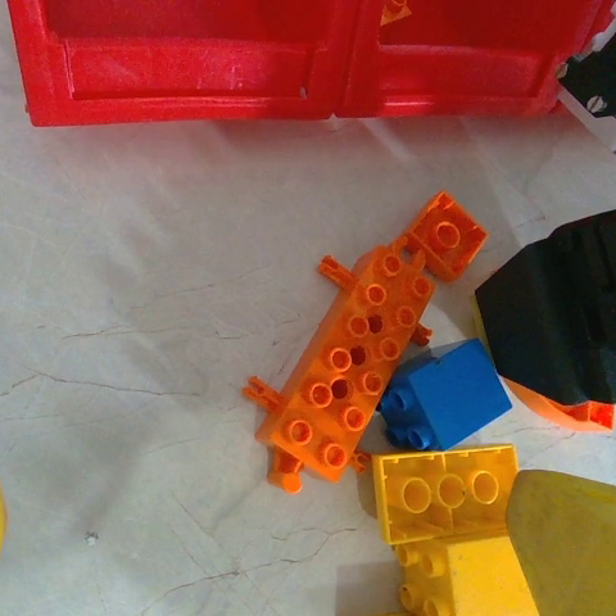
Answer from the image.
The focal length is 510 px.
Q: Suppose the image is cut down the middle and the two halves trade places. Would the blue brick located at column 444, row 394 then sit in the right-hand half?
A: No
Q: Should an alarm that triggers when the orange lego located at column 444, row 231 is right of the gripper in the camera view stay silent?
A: No
